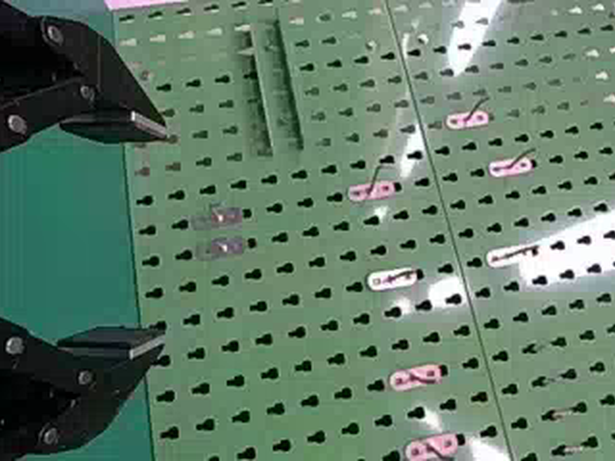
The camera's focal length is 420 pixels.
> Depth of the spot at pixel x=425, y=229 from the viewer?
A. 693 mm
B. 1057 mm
A
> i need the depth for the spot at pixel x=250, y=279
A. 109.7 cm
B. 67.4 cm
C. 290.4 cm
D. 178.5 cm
B
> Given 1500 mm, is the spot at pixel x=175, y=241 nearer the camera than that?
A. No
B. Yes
B
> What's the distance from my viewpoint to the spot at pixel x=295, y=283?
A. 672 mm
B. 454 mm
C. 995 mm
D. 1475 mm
A
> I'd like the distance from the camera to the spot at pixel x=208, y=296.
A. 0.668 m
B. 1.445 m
A
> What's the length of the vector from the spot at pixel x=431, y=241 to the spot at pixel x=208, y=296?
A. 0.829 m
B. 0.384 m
B
